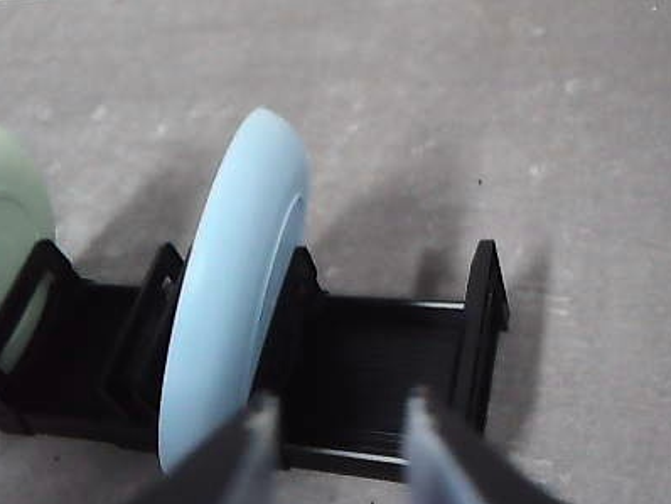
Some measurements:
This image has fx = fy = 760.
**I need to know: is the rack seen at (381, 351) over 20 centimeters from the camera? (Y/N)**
Y

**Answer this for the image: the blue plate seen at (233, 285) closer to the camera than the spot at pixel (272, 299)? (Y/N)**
Y

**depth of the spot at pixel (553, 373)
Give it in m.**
about 0.441 meters

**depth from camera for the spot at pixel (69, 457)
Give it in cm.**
about 50.2 centimeters

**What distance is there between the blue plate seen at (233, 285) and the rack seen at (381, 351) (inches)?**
about 7.2 inches

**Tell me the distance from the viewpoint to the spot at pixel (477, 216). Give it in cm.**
about 52.7 centimeters

